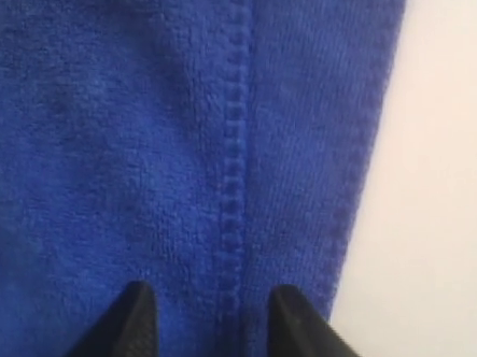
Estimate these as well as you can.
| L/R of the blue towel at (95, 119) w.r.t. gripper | Left |
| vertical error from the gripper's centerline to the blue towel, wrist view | 4 centimetres up |
